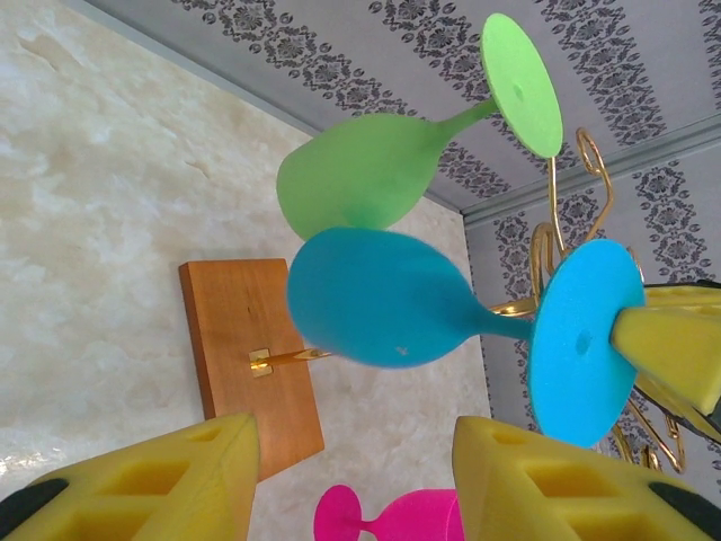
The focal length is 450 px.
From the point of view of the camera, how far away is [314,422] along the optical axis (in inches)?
18.56

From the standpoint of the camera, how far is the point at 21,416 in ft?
1.000

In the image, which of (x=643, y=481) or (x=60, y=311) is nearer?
(x=643, y=481)

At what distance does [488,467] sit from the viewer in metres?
0.072

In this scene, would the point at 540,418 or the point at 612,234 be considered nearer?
the point at 540,418

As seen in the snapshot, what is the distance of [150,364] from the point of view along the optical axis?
0.379 m

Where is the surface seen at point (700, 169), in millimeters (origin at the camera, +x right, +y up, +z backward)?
(569, 171, -718)

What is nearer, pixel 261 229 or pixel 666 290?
pixel 666 290

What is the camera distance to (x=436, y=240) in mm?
817

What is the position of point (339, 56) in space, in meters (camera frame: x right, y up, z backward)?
(-0.016, 0.264, -0.536)

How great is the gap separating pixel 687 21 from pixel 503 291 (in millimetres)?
523

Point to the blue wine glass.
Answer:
[383, 299]

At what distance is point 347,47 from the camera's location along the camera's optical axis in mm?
524

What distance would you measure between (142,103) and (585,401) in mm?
455

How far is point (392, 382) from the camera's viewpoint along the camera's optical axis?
0.620 m

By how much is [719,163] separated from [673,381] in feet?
2.474

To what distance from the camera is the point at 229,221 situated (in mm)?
477

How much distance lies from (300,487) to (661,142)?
2.569ft
